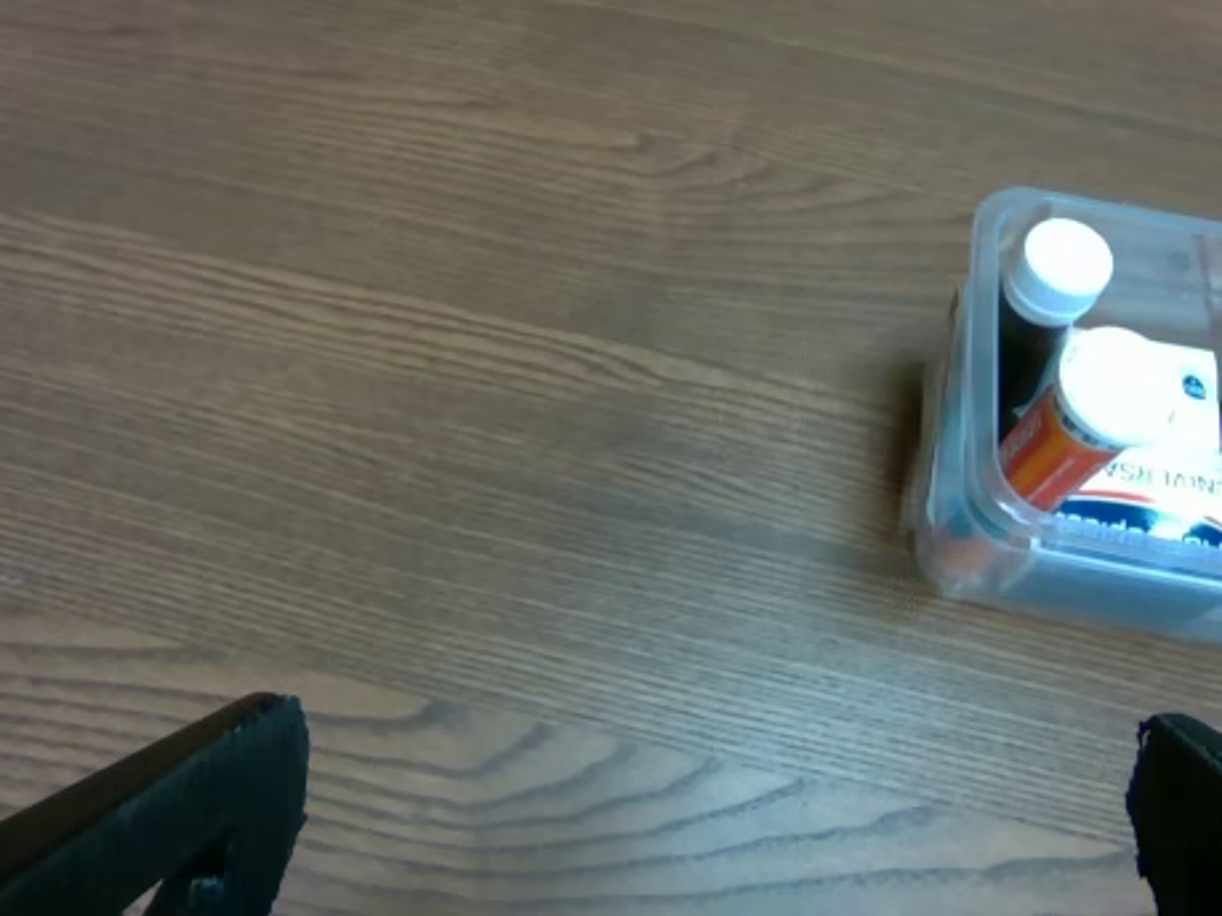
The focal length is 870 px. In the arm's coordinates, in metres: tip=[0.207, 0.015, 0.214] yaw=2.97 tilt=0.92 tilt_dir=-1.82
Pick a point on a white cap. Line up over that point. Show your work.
White cap: pixel (1060, 275)
Spot straight below the gripper: (638, 829)
Offset right in the picture: about 0.121 m
Offset up in the picture: about 0.157 m
Picture right, in the arm's axes = (cos(yaw), sin(yaw)) = (cos(2.97), sin(2.97)) = (-0.985, 0.171)
Picture up, in the arm's axes = (-sin(yaw), cos(yaw)) = (-0.171, -0.985)
Move = offset right * picture right + offset up * picture up = 0.121 * (-0.985, 0.171) + 0.157 * (-0.171, -0.985) = (-0.146, -0.134) m
Goal = tip + move = (0.207, 0.015) + (-0.146, -0.134) = (0.061, -0.119) m
Distance to move = sqrt((-0.146)^2 + (-0.134)^2) = 0.198 m
Lined up before moving (within 0.02 m)? 0.198 >= 0.02, so no
